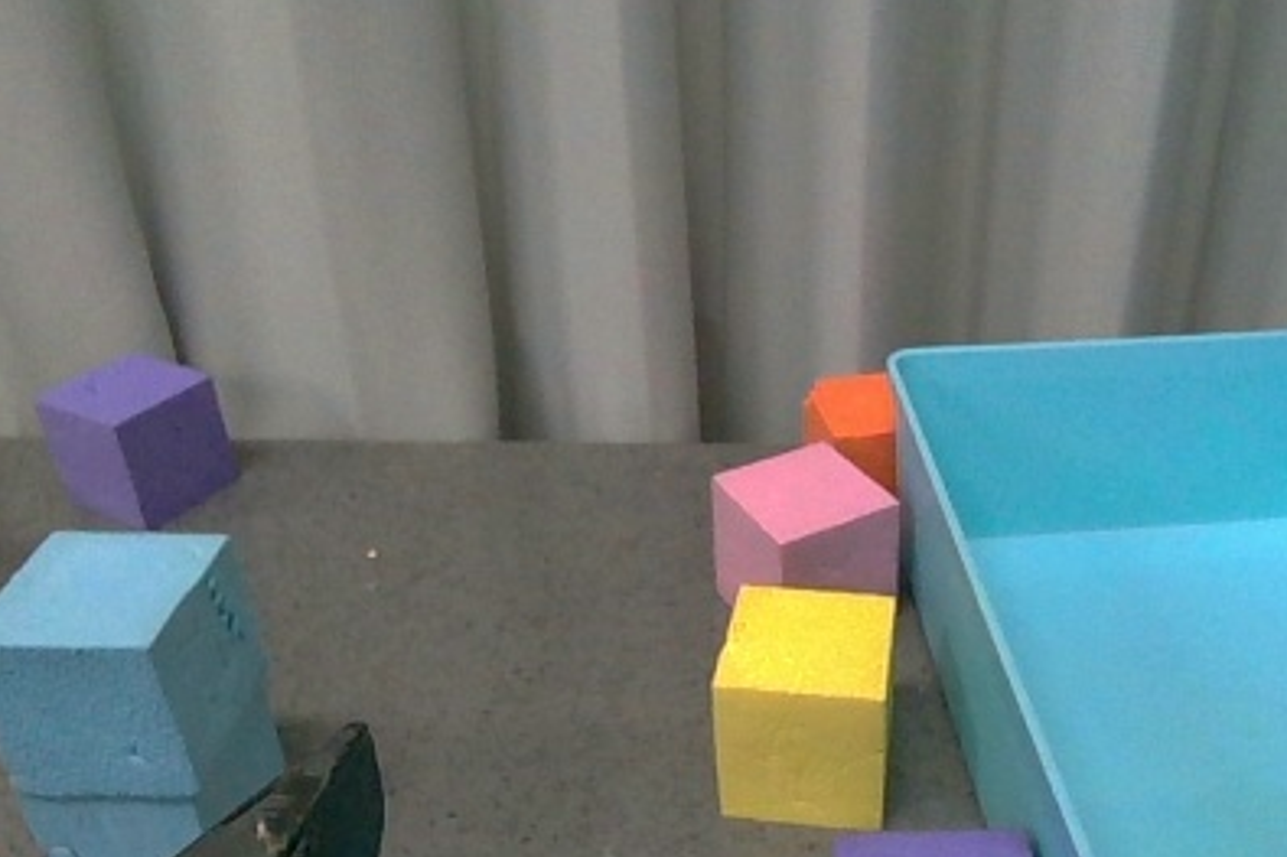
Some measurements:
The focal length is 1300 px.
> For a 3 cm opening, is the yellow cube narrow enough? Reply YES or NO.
NO
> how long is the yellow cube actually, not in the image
Looks like 8.3 cm.
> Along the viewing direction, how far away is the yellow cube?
About 43.9 cm from the camera.
